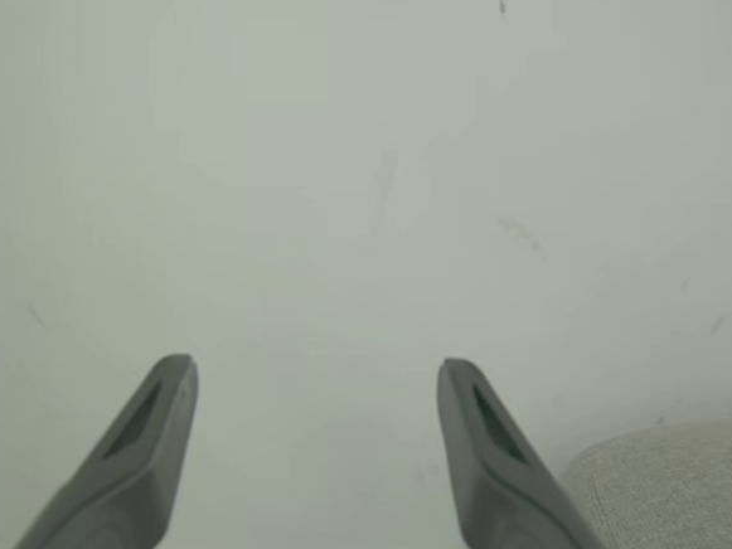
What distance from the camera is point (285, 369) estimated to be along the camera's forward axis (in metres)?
0.552

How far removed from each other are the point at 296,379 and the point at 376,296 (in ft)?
0.356

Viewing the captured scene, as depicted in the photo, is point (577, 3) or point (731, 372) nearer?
point (577, 3)

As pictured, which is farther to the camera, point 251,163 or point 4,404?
point 4,404

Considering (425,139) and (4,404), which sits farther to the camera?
(4,404)

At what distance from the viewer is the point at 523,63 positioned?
46.0 centimetres

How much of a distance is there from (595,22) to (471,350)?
261 mm

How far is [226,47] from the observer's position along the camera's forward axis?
0.464 metres

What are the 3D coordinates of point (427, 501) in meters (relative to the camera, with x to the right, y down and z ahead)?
(0.060, 0.222, 0.593)

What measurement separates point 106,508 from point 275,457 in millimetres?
533

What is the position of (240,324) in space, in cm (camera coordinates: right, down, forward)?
(-11.2, 4.3, 53.8)

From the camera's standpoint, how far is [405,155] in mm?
484

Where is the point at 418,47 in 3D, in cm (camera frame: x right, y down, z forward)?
(3.6, -16.1, 45.9)

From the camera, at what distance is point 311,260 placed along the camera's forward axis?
51.5 centimetres

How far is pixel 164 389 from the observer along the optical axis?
9.7 cm

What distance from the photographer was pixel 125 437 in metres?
0.087

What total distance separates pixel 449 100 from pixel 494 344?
0.202 meters

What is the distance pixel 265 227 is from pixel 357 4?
17.7 centimetres

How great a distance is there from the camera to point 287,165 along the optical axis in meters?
0.491

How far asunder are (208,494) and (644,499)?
1.374ft

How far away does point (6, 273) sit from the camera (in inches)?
20.93
